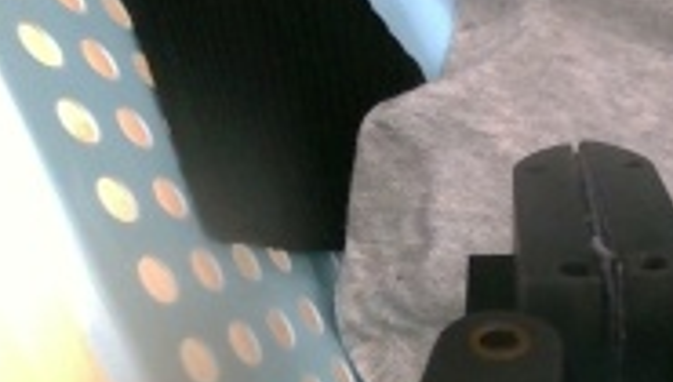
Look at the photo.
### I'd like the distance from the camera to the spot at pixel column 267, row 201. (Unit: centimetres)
17.1 centimetres

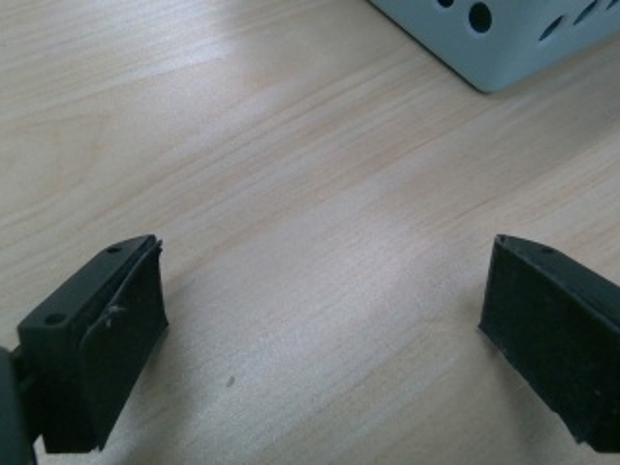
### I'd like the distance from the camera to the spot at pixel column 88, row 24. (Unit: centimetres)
16.2 centimetres

